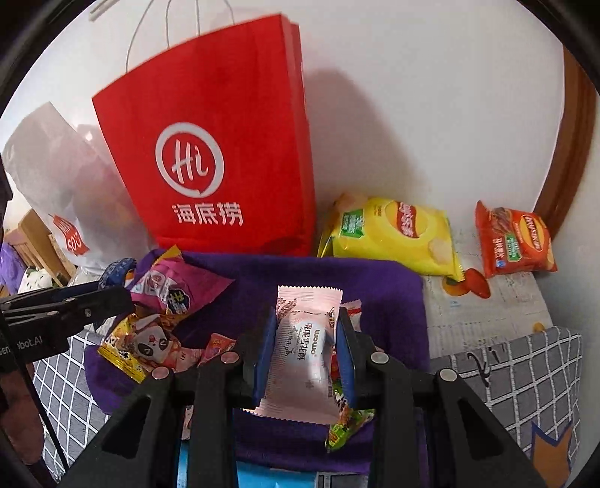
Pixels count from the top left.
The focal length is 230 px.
Next: depth of the purple cloth at (375, 297) minus depth of the pale pink snack packet at (304, 353). Tell me briefly.
13.1 centimeters behind.
From the camera, how far is the yellow chip bag at (394, 233)? Tell me briefly.
26.3 centimeters, roughly.
camera to point (312, 87) distance pls
Tell me briefly.
23.2 centimeters.
Point (327, 185) — depth? Answer in a sentence.
The camera is 32.7 centimeters from point (327, 185).
